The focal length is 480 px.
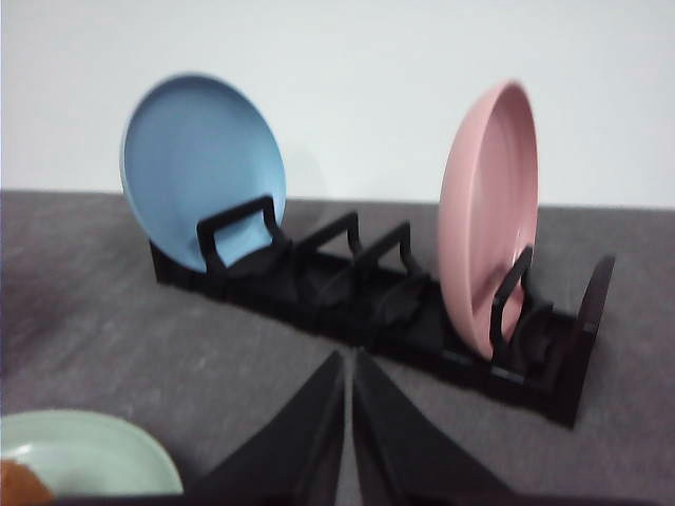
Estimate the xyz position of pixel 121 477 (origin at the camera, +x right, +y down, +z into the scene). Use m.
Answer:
(-0.126, 0.126, 0.268)

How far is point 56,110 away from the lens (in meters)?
0.739

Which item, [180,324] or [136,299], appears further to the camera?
[136,299]

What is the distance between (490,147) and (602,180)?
16.09 inches

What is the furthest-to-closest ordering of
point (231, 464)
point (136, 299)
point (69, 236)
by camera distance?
point (69, 236) → point (136, 299) → point (231, 464)

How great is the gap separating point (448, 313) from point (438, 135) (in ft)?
1.431

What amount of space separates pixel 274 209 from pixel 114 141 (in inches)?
14.51

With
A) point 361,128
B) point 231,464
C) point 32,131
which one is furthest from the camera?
point 32,131

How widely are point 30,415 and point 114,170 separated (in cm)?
56.5

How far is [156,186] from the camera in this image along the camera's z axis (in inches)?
17.59

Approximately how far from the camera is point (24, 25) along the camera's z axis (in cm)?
69.4

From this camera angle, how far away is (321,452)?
0.261 feet

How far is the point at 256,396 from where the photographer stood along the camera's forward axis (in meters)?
0.341

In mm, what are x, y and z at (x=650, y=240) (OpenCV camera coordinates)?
(376, -14, 594)

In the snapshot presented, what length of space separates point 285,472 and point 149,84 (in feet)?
2.467

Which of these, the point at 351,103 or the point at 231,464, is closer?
the point at 231,464

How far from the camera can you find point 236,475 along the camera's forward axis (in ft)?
0.233

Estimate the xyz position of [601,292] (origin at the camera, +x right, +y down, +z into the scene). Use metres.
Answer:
(0.175, 0.028, 0.329)

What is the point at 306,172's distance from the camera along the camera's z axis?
0.734m

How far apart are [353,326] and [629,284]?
0.306 meters

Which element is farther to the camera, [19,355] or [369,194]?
[369,194]

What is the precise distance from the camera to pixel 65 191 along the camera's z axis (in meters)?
0.787

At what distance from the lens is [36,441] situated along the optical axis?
11.16 inches
